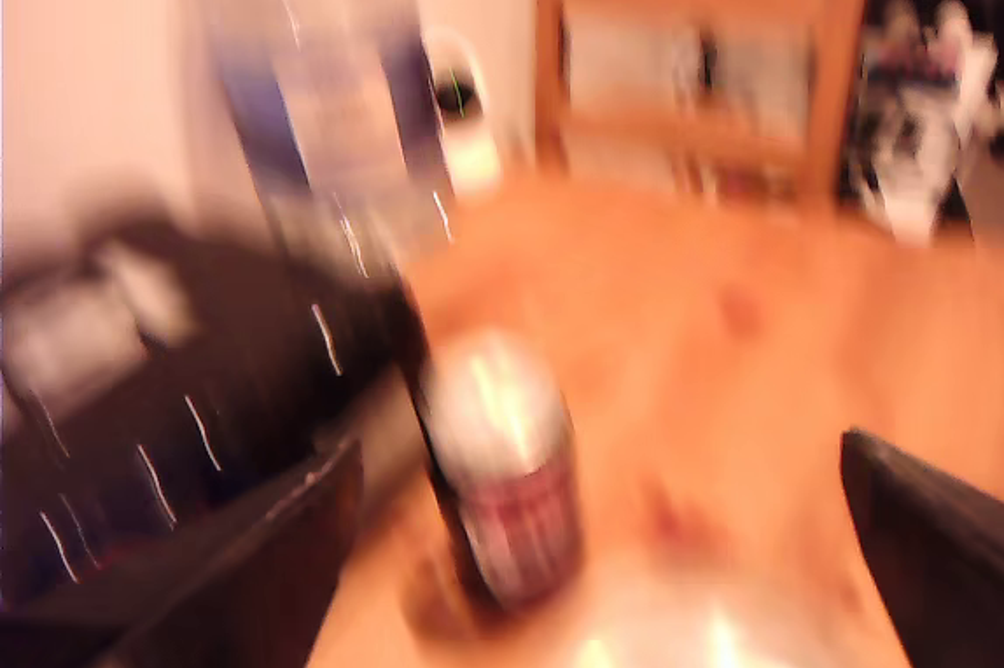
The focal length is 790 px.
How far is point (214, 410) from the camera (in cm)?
34.0
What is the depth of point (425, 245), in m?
0.655
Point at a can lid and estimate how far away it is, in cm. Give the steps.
Pixel: (495, 406)
Endpoints: (426, 424), (554, 388)
Apparent span = √((554 - 426)² + (424 - 388)²) = 133 px
Actual span ≈ 5.7 cm
Distance = focal length × actual span / apparent span = 790 × 5.7 / 133 = 33.9 cm
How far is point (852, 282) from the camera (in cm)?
58.3
